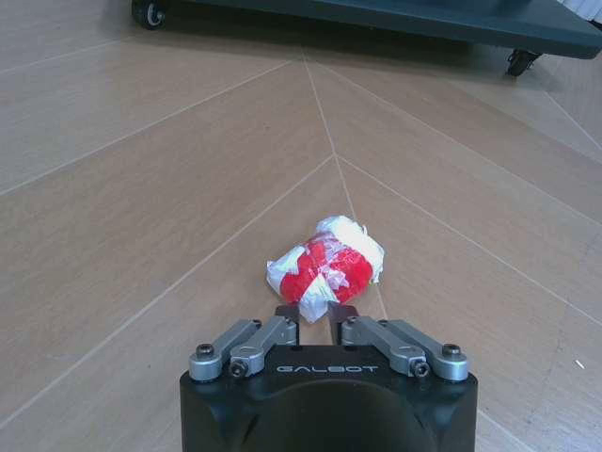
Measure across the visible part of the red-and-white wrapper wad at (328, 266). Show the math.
Actual size: about 7.0 cm
Edge pixels: (284, 301), (369, 236)
Size in the image = sqrt((369 - 284)^2 + (301 - 236)^2) = 107 px
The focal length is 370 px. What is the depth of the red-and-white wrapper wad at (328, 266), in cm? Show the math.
Depth = focal length * actual size / size in the image = 370 * 7.0 / 107 = 24.2 cm
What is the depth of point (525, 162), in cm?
43.5
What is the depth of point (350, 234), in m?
0.24
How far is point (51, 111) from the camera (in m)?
0.32
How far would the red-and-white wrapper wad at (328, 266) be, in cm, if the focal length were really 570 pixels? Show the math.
Depth = focal length * actual size / size in the image = 570 * 7.0 / 107 = 37.3 cm
